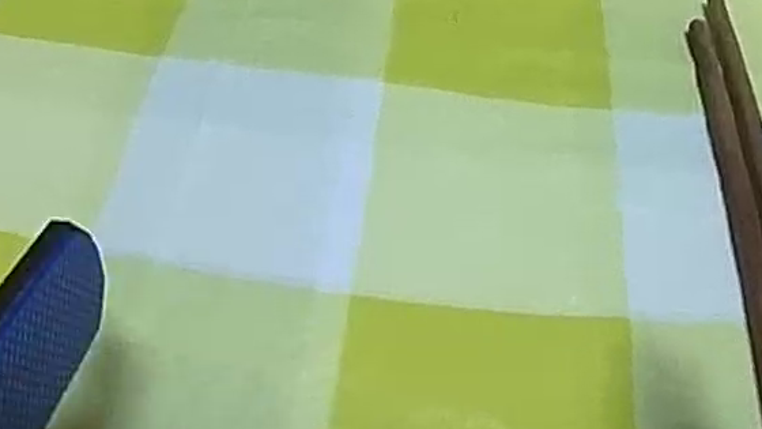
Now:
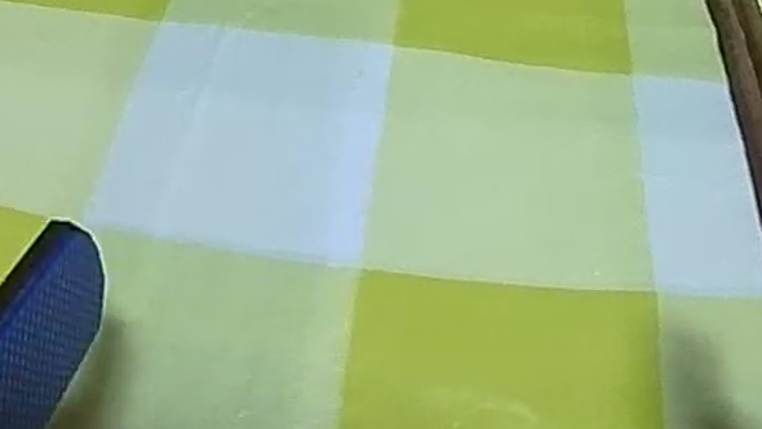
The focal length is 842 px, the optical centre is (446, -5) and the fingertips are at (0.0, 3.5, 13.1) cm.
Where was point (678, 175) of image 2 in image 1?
[655, 205]
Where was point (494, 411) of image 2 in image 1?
out of view
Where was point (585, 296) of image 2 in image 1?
[563, 321]
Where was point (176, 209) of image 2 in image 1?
[178, 235]
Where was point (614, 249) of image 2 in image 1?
[591, 277]
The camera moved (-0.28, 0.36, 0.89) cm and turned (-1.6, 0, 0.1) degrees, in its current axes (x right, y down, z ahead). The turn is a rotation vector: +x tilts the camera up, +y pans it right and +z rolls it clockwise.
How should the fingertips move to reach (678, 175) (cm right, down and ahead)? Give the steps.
In image 1: (655, 205)
Lens distortion: small
Without the rotation = (655, 205) rotated by (1.6, 0, -0.1) degrees = (654, 180)
Disparity in x = 654 - 678 = -24 px
Pixels from centre = 654 - 446 = 208 px
Depth = (focal length × move right - pixels from centre × move ahead) / disparity = (842 × (-0.28) - 208 × 0.89) / (-24) = (-235.76 - 185.12) / (-24) = -420.88 / (-24) = 17.5 cm
Right of the camera ≈ 5.0 cm
Down from the camera ≈ 3.9 cm
From the fingertips = (right, down, depth) - fingertips = (5.0, 3.9, 17.5) - (0.0, 3.5, 13.1) = (5.0, 0.4, 4.4) cm
Would closing now pinch that exact spot? no
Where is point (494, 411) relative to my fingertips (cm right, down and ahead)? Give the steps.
In image 1: out of view, so can't triangulate
Estimated depth ≈ 13.3 cm
Right of the camera ≈ 0.8 cm
Down from the camera ≈ 7.2 cm
From the fingertips = (right, down, depth) - fingertips = (0.8, 7.2, 13.3) - (0.0, 3.5, 13.1) = (0.8, 3.7, 0.2) cm
Would closing now pinch that exact spot? no
